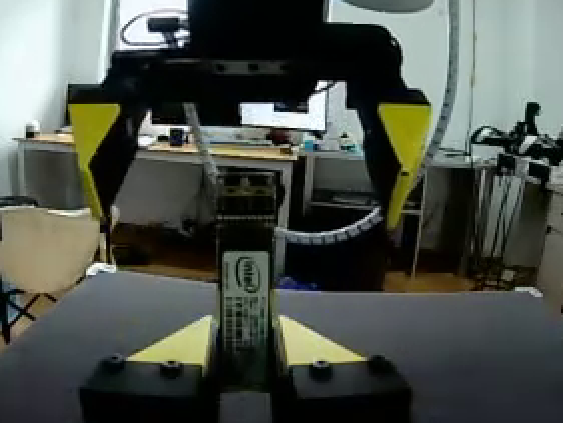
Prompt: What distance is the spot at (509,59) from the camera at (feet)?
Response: About 8.4 ft.

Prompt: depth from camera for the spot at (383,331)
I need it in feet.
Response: That's 1.6 ft.

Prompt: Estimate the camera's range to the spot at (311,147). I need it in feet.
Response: It's roughly 8.2 ft from the lens.

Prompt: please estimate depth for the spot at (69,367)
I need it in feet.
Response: Somewhere near 1.2 ft.

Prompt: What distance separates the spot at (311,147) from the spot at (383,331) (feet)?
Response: I get 6.8 ft.

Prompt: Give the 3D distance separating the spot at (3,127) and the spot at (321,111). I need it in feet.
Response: Roughly 6.9 ft.

